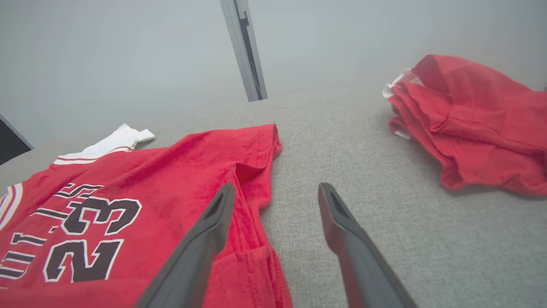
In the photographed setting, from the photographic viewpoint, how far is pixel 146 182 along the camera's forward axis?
0.246 meters

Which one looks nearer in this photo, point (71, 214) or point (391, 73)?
point (71, 214)

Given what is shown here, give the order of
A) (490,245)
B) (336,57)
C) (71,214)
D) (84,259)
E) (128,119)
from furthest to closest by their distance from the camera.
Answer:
(128,119) → (336,57) → (71,214) → (84,259) → (490,245)

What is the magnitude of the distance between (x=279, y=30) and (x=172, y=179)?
0.573 m

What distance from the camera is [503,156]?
16.3cm

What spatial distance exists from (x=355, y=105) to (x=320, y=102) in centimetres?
5.9

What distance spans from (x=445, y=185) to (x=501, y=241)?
0.175 ft

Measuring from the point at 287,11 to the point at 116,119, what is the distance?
71.1 cm

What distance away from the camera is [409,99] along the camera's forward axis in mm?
222

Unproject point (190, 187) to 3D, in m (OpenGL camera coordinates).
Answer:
(-0.087, -0.017, -0.219)

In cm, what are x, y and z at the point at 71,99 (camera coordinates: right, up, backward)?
(-74.0, 26.0, -74.0)

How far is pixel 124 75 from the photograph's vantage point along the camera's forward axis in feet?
2.253

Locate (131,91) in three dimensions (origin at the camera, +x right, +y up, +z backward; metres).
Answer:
(-0.495, 0.276, -0.722)

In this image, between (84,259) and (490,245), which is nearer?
(490,245)

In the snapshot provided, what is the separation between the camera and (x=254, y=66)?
2.212ft

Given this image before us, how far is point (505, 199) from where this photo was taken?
0.163 meters

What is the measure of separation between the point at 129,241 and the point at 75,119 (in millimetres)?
906

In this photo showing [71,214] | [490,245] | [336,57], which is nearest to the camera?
[490,245]

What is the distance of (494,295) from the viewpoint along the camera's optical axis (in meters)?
0.120

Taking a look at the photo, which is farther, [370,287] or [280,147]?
[280,147]

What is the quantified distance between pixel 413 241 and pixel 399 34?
680 millimetres

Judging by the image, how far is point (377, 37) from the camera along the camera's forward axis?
0.602 metres

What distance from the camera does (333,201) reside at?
94mm
